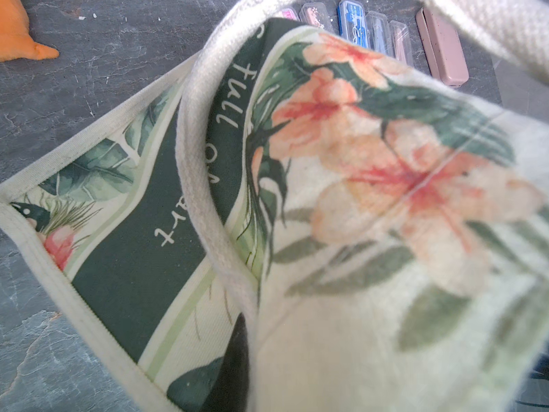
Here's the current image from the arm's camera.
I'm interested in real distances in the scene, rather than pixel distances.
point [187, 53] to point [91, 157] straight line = 17.9 centimeters
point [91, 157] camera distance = 21.9 centimeters
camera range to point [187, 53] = 29.6 centimeters
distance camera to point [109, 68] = 25.9 centimeters
